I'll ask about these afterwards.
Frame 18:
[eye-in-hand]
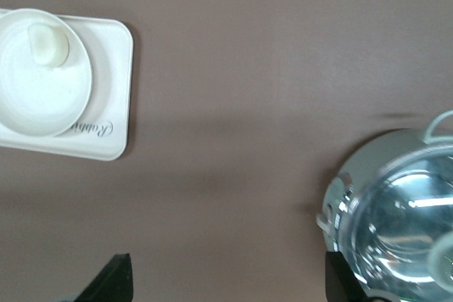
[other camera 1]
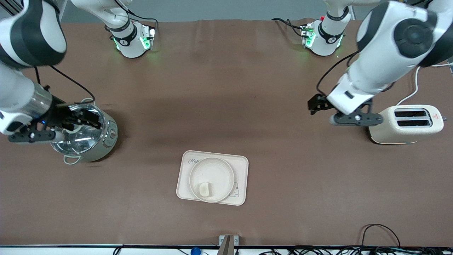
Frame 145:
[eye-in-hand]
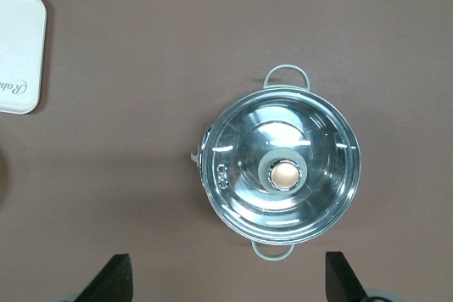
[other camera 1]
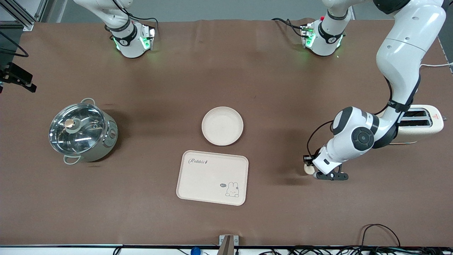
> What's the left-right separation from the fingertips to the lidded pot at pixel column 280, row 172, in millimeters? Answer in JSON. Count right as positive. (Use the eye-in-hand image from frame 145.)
{"right_mm": 53}
